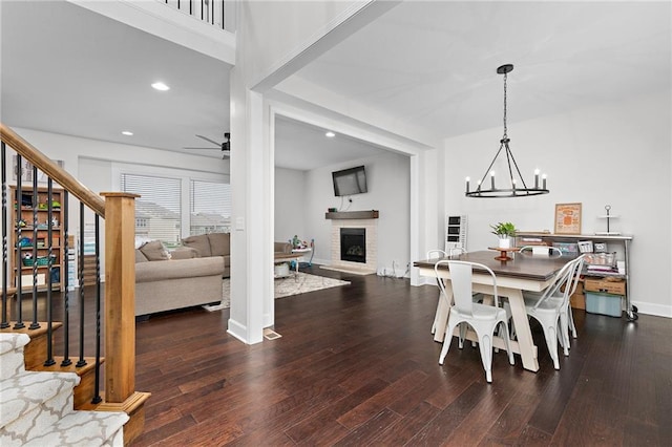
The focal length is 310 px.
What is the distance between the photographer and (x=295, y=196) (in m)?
8.59

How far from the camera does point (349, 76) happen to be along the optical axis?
10.8ft

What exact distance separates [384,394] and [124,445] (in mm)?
1467

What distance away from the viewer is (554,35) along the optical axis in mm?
2578

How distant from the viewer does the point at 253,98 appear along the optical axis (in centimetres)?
294

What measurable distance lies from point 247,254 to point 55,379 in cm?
161

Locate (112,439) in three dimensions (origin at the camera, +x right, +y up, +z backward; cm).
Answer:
(-104, -101, -144)

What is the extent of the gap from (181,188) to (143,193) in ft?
2.42

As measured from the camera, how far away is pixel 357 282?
5770mm

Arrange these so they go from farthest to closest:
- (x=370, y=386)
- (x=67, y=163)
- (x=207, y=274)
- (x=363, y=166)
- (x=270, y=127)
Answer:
(x=363, y=166) → (x=67, y=163) → (x=207, y=274) → (x=270, y=127) → (x=370, y=386)

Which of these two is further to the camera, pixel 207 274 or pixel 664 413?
pixel 207 274

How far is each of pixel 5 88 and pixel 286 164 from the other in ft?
16.3

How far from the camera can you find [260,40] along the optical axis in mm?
2721

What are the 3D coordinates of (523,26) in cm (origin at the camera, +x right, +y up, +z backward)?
(151, 159, -249)

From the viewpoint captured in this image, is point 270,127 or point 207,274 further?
point 207,274

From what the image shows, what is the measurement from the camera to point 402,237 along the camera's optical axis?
6.39 metres

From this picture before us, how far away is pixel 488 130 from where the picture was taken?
5051mm

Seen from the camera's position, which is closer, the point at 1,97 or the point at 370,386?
the point at 370,386

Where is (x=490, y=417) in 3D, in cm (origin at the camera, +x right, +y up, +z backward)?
(90, -113, -180)

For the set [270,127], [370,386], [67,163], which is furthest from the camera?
[67,163]

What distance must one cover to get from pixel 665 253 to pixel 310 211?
681 cm

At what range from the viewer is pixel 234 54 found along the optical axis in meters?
3.06

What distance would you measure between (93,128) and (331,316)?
475 centimetres
